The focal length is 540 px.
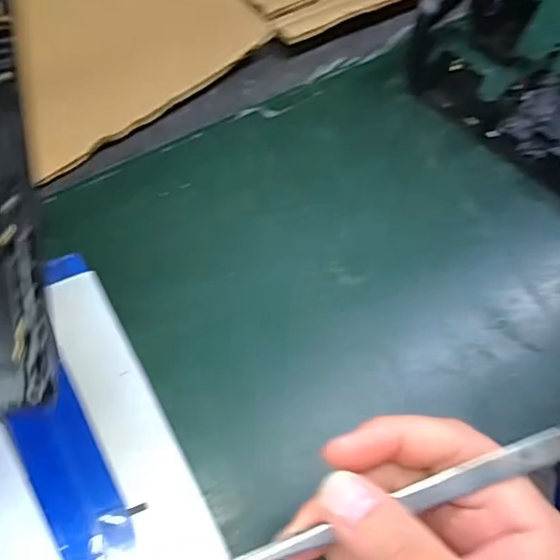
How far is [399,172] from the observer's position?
0.36 meters

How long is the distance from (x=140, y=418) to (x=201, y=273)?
90 mm

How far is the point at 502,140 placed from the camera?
1.258ft

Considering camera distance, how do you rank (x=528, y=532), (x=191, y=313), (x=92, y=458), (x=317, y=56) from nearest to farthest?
1. (x=528, y=532)
2. (x=92, y=458)
3. (x=191, y=313)
4. (x=317, y=56)

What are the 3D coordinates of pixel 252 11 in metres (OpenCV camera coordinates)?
(-0.022, -0.168, 0.395)

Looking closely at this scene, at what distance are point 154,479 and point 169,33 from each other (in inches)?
10.76

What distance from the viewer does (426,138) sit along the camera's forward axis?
0.38 m

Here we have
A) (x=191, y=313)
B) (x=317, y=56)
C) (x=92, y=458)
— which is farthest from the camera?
(x=317, y=56)

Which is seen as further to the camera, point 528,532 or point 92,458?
point 92,458

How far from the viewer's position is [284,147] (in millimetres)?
357

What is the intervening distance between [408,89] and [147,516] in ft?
1.03

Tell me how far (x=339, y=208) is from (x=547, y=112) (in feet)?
0.51

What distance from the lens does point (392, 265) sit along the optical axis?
1.066 feet

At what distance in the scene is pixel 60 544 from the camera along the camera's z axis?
20.5cm

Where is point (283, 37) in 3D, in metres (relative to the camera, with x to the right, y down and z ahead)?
(-0.001, -0.149, 0.387)

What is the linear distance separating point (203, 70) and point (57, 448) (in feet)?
0.82

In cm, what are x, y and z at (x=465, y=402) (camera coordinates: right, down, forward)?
(9.5, 6.6, 28.7)

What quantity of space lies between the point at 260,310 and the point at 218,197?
0.08 meters

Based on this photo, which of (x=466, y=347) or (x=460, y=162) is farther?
(x=460, y=162)

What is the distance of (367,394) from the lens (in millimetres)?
283

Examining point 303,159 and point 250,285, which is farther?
point 303,159

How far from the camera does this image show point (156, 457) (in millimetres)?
235

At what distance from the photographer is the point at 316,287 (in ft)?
1.01
